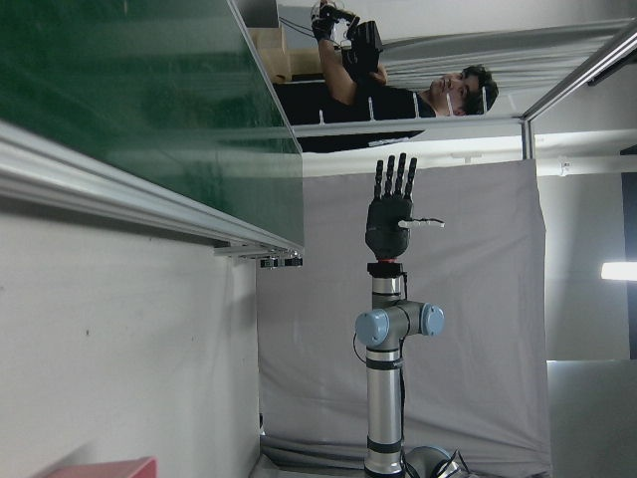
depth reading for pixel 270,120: 81.2 cm
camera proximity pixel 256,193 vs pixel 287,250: pixel 256,193
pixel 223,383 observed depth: 115.0 cm
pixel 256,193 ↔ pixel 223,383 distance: 65.8 cm
